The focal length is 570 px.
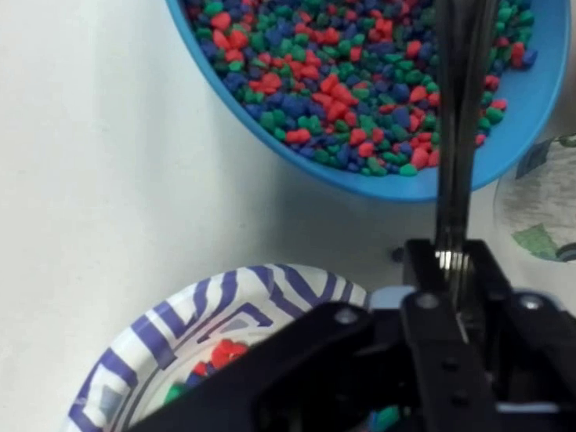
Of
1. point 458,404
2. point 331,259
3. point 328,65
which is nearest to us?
point 458,404

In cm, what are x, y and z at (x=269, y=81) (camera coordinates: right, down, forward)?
(-0.6, -4.9, 21.3)

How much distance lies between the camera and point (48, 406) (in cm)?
21.3

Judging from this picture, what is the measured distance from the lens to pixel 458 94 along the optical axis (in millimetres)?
146

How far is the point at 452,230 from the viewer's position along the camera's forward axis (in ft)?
0.520

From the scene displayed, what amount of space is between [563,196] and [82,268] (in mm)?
205

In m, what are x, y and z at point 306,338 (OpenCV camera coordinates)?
(0.004, 0.024, 0.112)

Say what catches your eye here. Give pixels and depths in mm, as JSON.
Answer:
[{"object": "white plate", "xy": [96, 405], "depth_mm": 185}, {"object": "blue bowl", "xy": [523, 113], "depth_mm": 234}, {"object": "silver spoon", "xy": [461, 101], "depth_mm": 147}, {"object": "bench", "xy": [30, 201], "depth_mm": 215}]

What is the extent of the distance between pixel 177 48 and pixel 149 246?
0.266 ft

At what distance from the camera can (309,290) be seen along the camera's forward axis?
0.216 m

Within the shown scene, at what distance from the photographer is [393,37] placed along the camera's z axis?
248 mm

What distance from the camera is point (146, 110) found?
233 millimetres

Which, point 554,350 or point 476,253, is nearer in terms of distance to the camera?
point 554,350

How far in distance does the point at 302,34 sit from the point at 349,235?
9.1 centimetres

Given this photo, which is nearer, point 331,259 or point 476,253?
point 476,253

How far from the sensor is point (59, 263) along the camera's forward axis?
0.713 feet

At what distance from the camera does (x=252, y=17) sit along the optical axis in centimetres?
22.1

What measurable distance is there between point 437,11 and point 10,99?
6.06 inches
